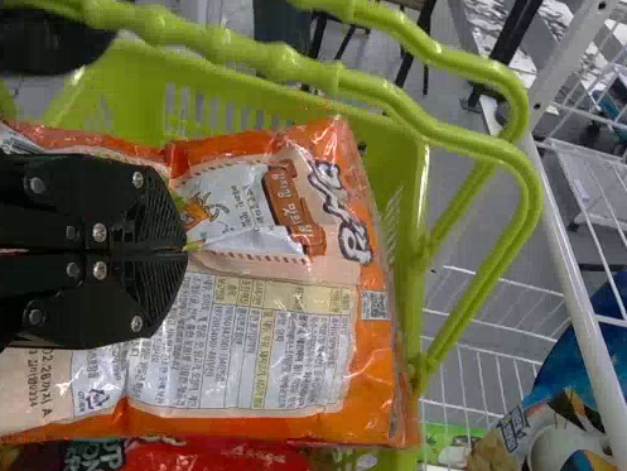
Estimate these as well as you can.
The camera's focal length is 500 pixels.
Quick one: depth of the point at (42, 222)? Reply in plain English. In camera coordinates, the point at (42, 222) has a depth of 0.115 m.
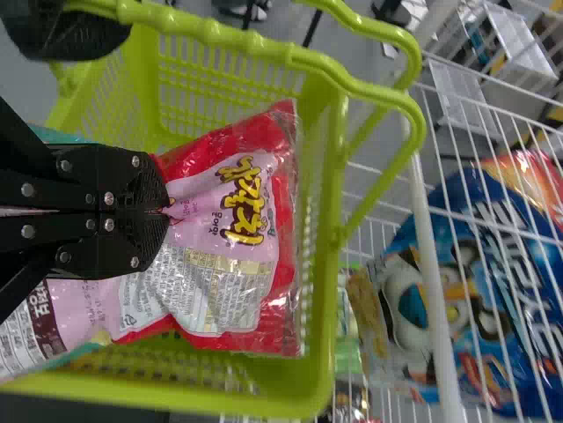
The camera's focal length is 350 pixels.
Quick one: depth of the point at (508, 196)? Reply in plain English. In camera coordinates, the point at (508, 196) has a depth of 0.377 m.
